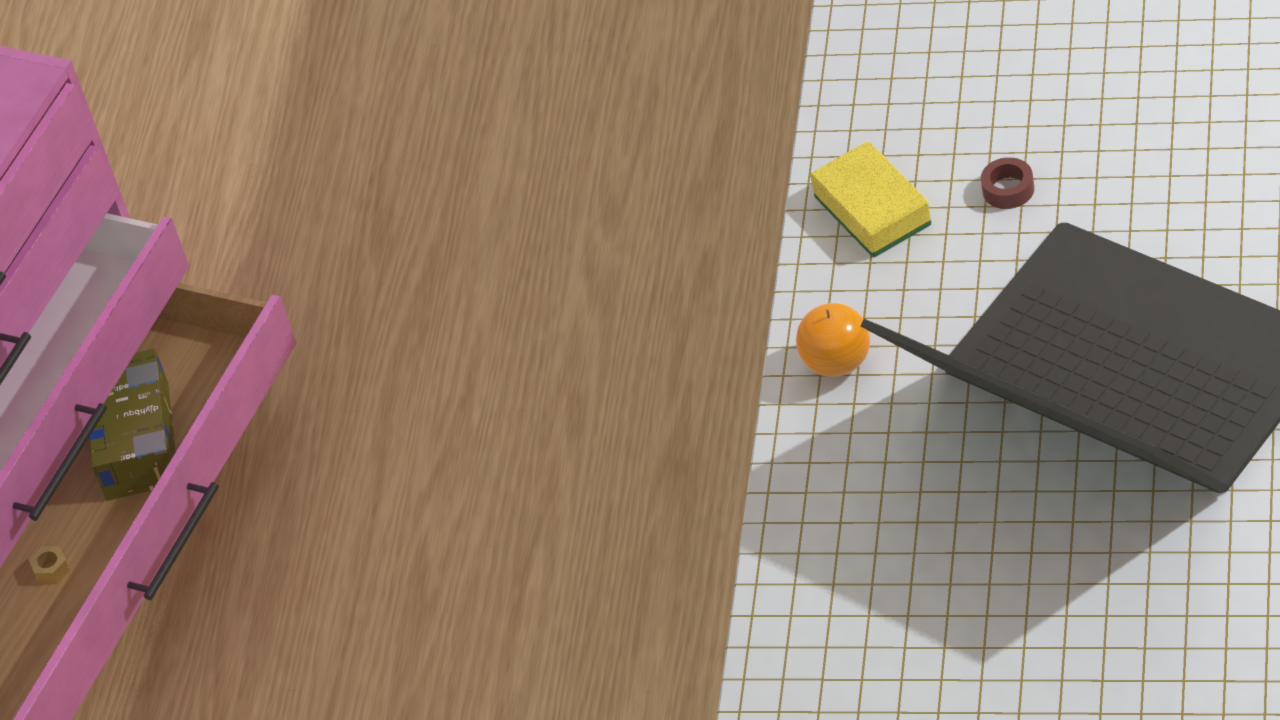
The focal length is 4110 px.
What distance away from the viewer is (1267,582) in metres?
3.576

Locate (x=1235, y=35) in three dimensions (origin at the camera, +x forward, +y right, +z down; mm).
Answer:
(4014, 582, -317)

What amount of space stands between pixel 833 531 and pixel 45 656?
51.17 inches

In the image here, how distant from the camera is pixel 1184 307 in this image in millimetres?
3781

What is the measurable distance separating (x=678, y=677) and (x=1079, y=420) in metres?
1.220

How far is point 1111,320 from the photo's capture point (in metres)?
3.783

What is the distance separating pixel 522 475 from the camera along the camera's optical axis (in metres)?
4.878

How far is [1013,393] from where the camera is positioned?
3.546 metres

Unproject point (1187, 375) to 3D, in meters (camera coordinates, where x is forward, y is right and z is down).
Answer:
(3.726, 0.496, 0.014)

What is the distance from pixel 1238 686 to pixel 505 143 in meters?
1.947

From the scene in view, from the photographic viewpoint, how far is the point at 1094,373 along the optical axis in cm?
374.6

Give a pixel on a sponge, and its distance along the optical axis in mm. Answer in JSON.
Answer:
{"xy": [871, 199], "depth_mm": 3903}

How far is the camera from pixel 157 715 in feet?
15.521

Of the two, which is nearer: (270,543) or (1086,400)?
(1086,400)

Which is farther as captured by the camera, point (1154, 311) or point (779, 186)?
point (779, 186)

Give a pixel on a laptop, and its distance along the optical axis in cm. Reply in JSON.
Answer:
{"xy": [1127, 355], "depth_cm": 375.3}

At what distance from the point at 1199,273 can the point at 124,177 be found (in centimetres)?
191.7

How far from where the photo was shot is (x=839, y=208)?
391.1cm
